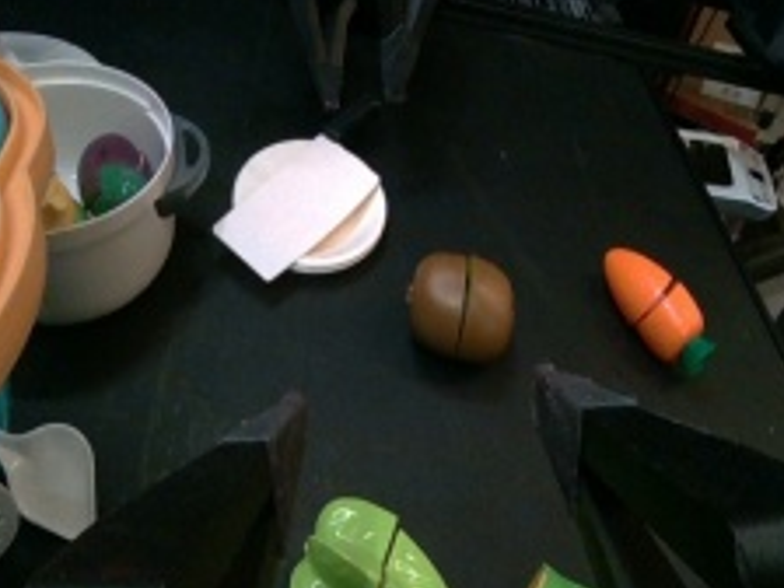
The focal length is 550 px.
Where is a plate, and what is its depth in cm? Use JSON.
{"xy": [267, 169], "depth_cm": 40.6}
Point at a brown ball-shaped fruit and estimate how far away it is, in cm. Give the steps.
Location: (460, 306)
Endpoints: (407, 308), (512, 308)
Apparent size = 512 - 407 = 105 px
Real size ~ 6.4 cm
Distance = focal length * real size / apparent size = 550 * 6.4 / 105 = 33.5 cm
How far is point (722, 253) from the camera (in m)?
0.470
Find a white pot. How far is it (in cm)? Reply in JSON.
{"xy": [85, 187], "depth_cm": 33.2}
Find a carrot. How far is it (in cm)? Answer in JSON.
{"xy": [649, 299], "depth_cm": 36.8}
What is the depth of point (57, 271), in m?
0.286
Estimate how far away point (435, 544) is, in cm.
29.0
